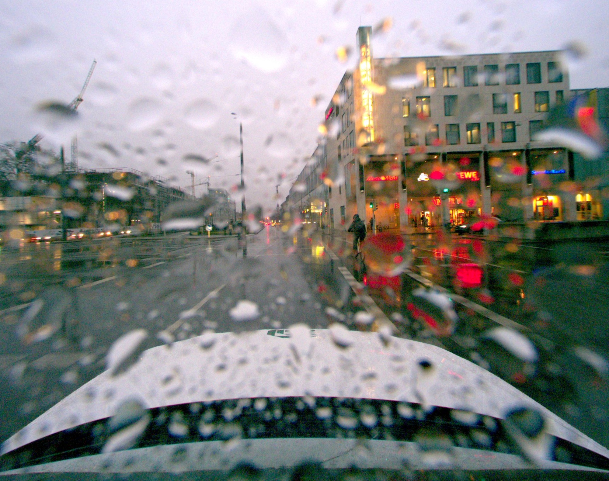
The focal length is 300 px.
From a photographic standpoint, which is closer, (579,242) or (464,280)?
(464,280)

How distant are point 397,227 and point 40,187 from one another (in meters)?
73.8

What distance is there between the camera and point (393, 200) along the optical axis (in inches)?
1705

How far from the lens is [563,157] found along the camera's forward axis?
4030cm

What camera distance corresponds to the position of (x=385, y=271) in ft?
31.8

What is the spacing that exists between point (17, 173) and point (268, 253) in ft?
248

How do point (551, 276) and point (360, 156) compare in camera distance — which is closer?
point (551, 276)

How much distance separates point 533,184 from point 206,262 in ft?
127

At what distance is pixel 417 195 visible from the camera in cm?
4004

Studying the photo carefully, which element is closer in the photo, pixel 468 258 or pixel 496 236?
pixel 468 258

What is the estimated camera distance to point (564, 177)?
40.3 meters

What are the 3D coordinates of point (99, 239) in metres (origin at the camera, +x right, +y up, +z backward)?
(-25.50, 0.16, -35.28)

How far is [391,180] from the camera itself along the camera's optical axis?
3936 centimetres

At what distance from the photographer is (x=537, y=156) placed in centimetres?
4006

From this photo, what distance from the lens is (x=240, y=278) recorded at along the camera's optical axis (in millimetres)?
7643

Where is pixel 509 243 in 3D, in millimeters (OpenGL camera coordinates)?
(9805, -81, -14871)

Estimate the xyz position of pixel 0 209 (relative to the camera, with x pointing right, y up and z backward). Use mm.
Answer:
(-57411, 5619, -51911)

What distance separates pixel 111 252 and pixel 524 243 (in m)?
35.1

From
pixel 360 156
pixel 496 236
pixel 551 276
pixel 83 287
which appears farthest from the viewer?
pixel 360 156

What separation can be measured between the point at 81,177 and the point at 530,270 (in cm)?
9250

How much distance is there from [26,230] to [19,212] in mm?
3445

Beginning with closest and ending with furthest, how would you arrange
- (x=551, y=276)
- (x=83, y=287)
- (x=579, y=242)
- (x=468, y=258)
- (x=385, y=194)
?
(x=83, y=287), (x=551, y=276), (x=468, y=258), (x=579, y=242), (x=385, y=194)

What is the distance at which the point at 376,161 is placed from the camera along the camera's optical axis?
39127 mm
